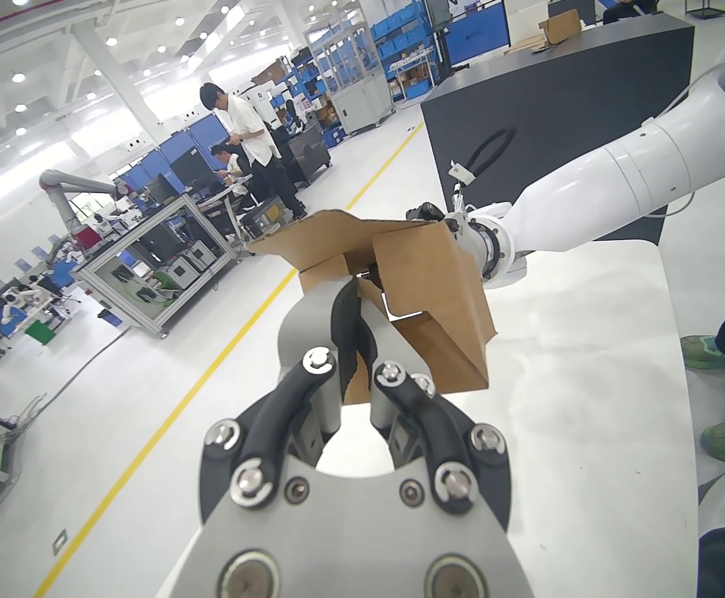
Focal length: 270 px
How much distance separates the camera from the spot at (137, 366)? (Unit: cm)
245 cm
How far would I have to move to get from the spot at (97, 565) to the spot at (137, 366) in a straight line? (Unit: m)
1.64 m
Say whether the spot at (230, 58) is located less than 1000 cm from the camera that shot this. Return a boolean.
True
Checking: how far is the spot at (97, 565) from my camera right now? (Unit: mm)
1174 mm
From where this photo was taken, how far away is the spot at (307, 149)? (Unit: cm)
423 cm
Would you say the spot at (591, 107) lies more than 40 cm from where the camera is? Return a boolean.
True
